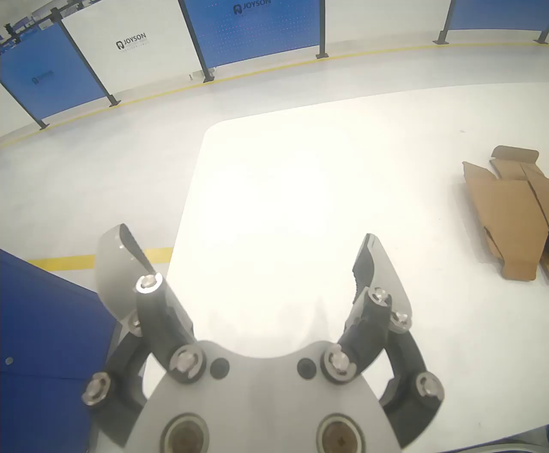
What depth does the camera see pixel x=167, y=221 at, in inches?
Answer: 56.8 inches
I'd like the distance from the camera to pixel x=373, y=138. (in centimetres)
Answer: 39.3 centimetres
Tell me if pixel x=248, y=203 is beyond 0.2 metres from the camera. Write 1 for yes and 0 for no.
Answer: 1
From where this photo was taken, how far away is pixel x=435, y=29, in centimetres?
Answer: 211.3 centimetres
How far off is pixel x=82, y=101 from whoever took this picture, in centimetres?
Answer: 296.8 centimetres
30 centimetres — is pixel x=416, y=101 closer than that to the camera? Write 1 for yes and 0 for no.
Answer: 0
